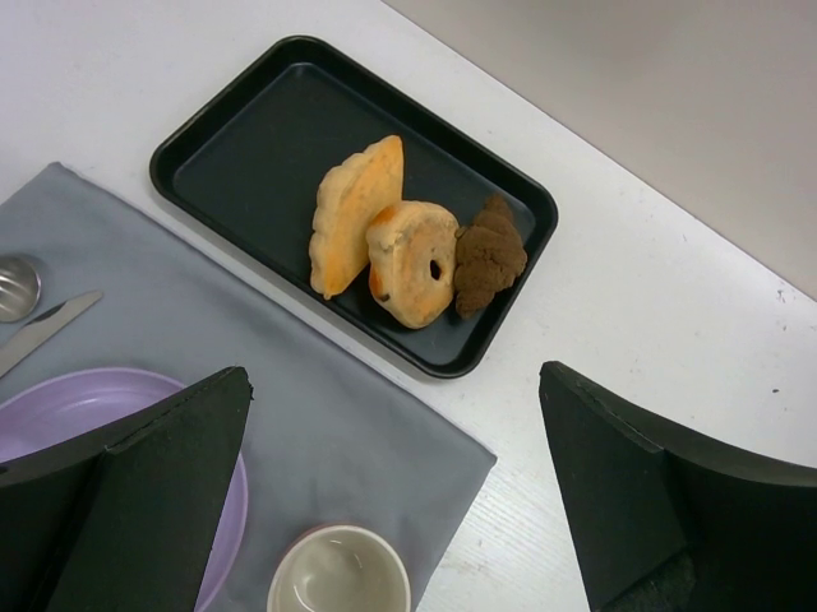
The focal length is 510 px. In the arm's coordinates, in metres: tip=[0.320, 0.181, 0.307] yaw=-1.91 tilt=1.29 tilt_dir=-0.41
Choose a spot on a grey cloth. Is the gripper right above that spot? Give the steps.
Grey cloth: at (341, 446)
Going straight down, the gripper lands at: (325, 470)
Offset right in the image ≈ 0.011 m
Offset up in the image ≈ 0.019 m
Image right, in the arm's axes = (cos(yaw), sin(yaw)) = (cos(-1.91), sin(-1.91)) = (-0.333, -0.943)
Image up, in the arm's axes = (-sin(yaw), cos(yaw)) = (0.943, -0.333)
Move = offset right * image right + offset up * image up = 0.011 * (-0.333, -0.943) + 0.019 * (0.943, -0.333) = (0.014, -0.017) m
Goal = tip + move = (0.320, 0.181) + (0.014, -0.017) = (0.334, 0.164) m
Distance to move = sqrt(0.014^2 + (-0.017)^2) = 0.022 m
Lined up (within 0.02 m)? 0.022 >= 0.02, so no
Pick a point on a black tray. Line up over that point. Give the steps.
Black tray: at (245, 165)
Going straight down, the gripper lands at: (325, 470)
Offset right in the image ≈ -0.093 m
Offset up in the image ≈ 0.276 m
Image right, in the arm's axes = (cos(yaw), sin(yaw)) = (cos(-1.91), sin(-1.91)) = (-0.333, -0.943)
Image up, in the arm's axes = (-sin(yaw), cos(yaw)) = (0.943, -0.333)
Move = offset right * image right + offset up * image up = -0.093 * (-0.333, -0.943) + 0.276 * (0.943, -0.333) = (0.291, -0.004) m
Goal = tip + move = (0.320, 0.181) + (0.291, -0.004) = (0.611, 0.177) m
Distance to move = sqrt(0.291^2 + (-0.004)^2) = 0.291 m
Lined up already (within 0.02 m)? 0.291 >= 0.02, so no
